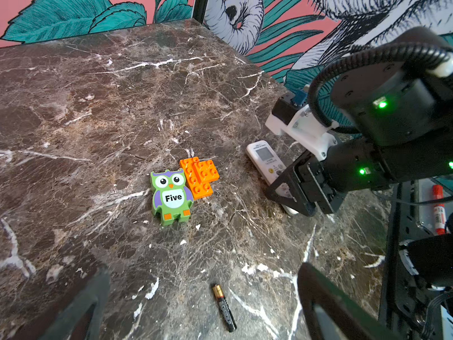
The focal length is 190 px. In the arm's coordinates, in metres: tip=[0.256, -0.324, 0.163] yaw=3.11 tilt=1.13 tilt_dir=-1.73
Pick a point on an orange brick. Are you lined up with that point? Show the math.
Orange brick: at (199, 176)
Spot straight below the gripper: (164, 299)
Error right in the image ~ 0.032 m
Error up in the image ~ 0.143 m
Image right, in the arm's axes = (cos(yaw), sin(yaw)) = (cos(3.11), sin(3.11)) = (-1.000, 0.032)
Image up, in the arm's axes = (-sin(yaw), cos(yaw)) = (-0.032, -1.000)
Move = error right * image right + error up * image up = 0.032 * (-1.000, 0.032) + 0.143 * (-0.032, -1.000) = (-0.037, -0.142) m
New position = tip + move = (0.256, -0.324) + (-0.037, -0.142) = (0.219, -0.466) m
Length of the move = sqrt((-0.037)**2 + (-0.142)**2) = 0.147 m
Lined up (within 0.02 m)? 0.147 >= 0.02, so no
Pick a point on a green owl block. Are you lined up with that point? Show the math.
Green owl block: at (171, 197)
Spot straight below the gripper: (164, 299)
Error right in the image ~ -0.006 m, after correcting for the viewing angle (in raw pixels, the point is right of the landing spot)
Error up in the image ~ 0.107 m
Image right, in the arm's axes = (cos(yaw), sin(yaw)) = (cos(3.11), sin(3.11)) = (-1.000, 0.032)
Image up, in the arm's axes = (-sin(yaw), cos(yaw)) = (-0.032, -1.000)
Move = error right * image right + error up * image up = -0.006 * (-1.000, 0.032) + 0.107 * (-0.032, -1.000) = (0.003, -0.107) m
New position = tip + move = (0.256, -0.324) + (0.003, -0.107) = (0.259, -0.431) m
Length of the move = sqrt(0.003**2 + (-0.107)**2) = 0.107 m
Lined up (within 0.02 m)? 0.107 >= 0.02, so no
